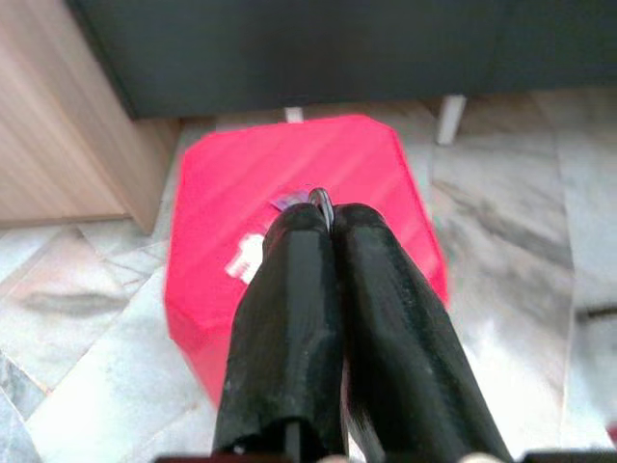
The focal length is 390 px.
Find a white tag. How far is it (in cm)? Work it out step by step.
Location: (249, 256)
Edge pixels: (236, 278), (260, 234)
Apparent size = √((260 - 236)² + (278 - 234)²) = 50 px
True size ≈ 4.8 cm
Distance = focal length × true size / apparent size = 390 × 4.8 / 50 = 37.4 cm
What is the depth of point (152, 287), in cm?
87.0
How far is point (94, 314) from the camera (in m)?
0.843
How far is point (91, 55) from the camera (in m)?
0.738
